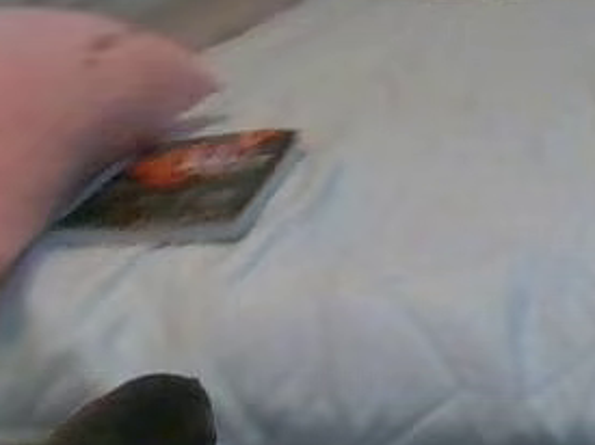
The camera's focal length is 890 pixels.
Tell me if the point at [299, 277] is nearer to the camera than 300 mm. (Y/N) N
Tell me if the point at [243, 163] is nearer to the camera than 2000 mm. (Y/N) Y
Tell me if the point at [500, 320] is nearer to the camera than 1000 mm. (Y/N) Y
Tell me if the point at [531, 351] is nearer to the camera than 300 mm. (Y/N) N
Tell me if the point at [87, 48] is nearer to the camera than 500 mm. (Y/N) N
